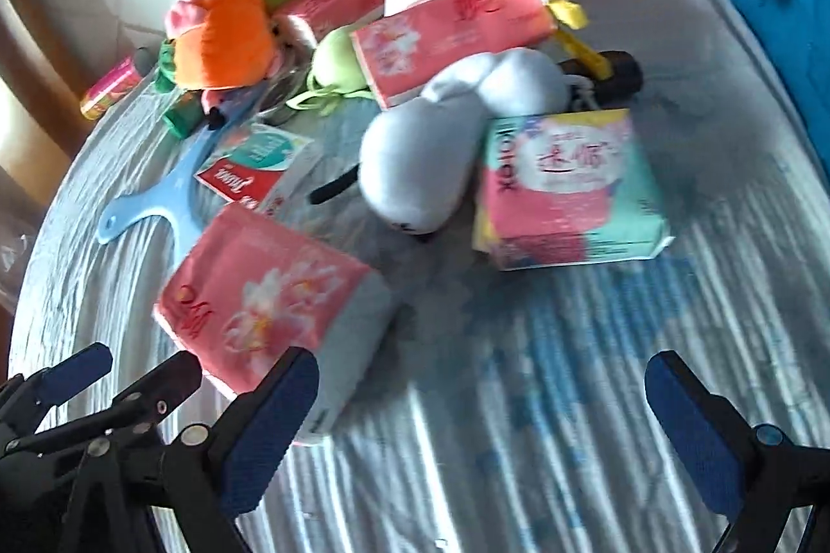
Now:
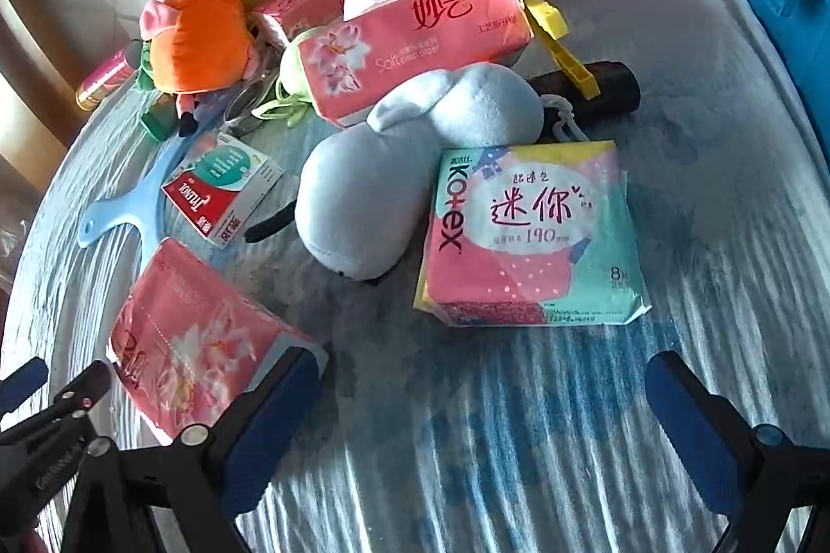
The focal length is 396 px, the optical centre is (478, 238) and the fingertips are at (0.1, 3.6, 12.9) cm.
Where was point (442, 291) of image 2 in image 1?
[504, 227]
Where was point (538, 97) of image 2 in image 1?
[564, 76]
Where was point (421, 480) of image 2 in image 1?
[484, 413]
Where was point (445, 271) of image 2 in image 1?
[504, 211]
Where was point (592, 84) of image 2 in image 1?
[605, 67]
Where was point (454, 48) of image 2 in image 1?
[492, 37]
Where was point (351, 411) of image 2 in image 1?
[414, 356]
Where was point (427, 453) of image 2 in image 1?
[489, 386]
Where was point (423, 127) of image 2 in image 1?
[472, 100]
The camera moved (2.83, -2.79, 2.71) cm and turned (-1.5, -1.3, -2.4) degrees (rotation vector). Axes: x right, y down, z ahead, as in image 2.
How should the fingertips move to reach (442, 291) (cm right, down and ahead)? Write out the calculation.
Match in image 1: (504, 227)
Lens distortion: small
Corrected for the turn = (504, 227) rotated by (1.5, 1.3, 2.4) degrees = (514, 218)
Parallax in y = 218 − 291 = -73 px
Pixels from centre = 218 − 238 = -20 px
Depth = (focal length × move down − pixels from centre × move ahead) ÷ parallax = (396 × (-2.79) − (-20) × 2.71) ÷ (-73) = (-1104.84 − (-54.2)) ÷ (-73) = -1050.64 ÷ (-73) = 14.4 cm
Right of the camera = (x − centre x) × depth ÷ focal length = (442 − 478) × 14.4 ÷ 396 = -1.3 cm
Down from the camera = (y − centre y) × depth ÷ focal length = (291 − 238) × 14.4 ÷ 396 = 1.9 cm
Offset = (right, down, depth) − fingertips = (-1.3, 1.9, 14.4) − (0.1, 3.6, 12.9) = (-1.4, -1.7, 1.5) cm
If I closed now, would that point be between the fingertips? no
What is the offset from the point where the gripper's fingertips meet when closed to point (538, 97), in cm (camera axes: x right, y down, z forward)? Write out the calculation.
Match in image 1: (564, 76)
Lens distortion: too large to triangulate
Estimated depth ≈ 16.8 cm
Right of the camera ≈ 2.7 cm
Down from the camera ≈ -6.3 cm
Offset = (right, down, depth) − fingertips = (2.7, -6.3, 16.8) − (0.1, 3.6, 12.9) = (2.6, -9.9, 3.9) cm
If I closed now, would that point be between the fingertips? no
